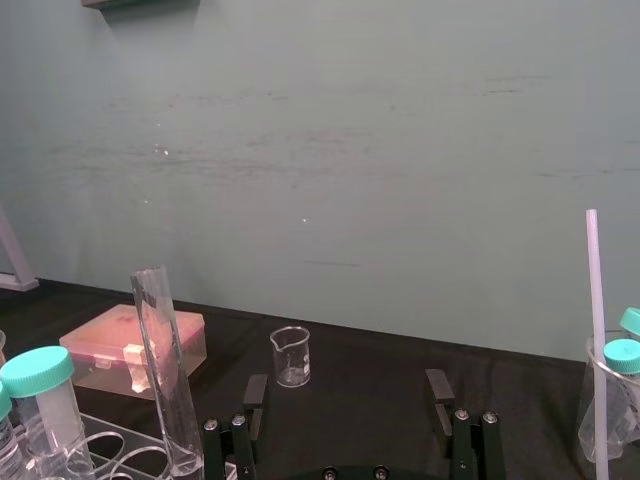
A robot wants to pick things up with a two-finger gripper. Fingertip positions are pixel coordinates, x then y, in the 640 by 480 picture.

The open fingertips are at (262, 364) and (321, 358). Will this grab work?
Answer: Yes

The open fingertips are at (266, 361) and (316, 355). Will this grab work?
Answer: Yes

